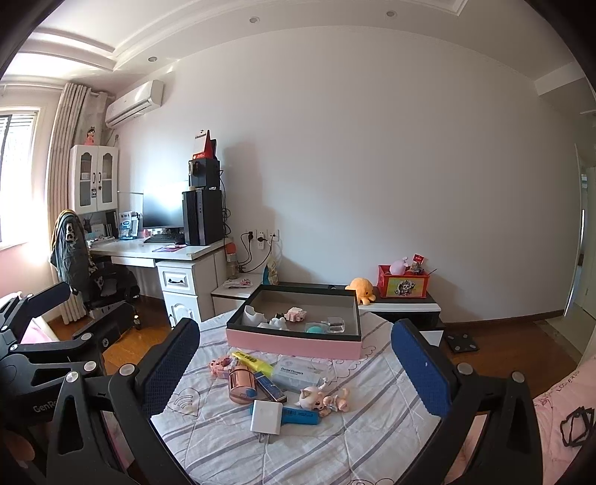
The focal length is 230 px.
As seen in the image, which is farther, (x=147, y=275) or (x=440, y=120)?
(x=147, y=275)

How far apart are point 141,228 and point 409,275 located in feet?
7.66

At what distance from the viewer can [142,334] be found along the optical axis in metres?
1.56

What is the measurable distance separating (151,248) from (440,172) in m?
2.19

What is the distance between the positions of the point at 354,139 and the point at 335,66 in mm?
667

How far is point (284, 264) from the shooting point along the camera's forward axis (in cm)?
170.9

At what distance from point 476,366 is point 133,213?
10.600 ft

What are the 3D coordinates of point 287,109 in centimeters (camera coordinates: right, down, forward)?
(-5.0, -108.5, 146.8)

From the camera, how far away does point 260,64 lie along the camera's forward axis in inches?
55.19

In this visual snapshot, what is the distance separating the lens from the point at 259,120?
151.9cm

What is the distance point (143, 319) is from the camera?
1790 millimetres

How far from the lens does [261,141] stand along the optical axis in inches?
61.07

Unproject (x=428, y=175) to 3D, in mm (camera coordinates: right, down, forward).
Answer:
(980, -579, 1384)

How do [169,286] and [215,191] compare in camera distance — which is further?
[215,191]

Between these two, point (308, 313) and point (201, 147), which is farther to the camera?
point (201, 147)

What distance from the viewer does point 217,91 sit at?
1.51 meters

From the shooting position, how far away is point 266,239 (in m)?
1.69

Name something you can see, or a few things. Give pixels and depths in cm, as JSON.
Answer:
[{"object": "white charger", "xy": [266, 417], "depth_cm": 25.8}, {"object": "dental flosser pack", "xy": [298, 373], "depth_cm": 35.0}, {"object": "small pig figurine", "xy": [327, 400], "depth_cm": 28.1}, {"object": "pink box", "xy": [294, 345], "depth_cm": 43.7}, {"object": "rose-gold cylinder", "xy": [242, 384], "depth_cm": 30.8}, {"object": "round table", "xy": [335, 448], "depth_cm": 22.3}]
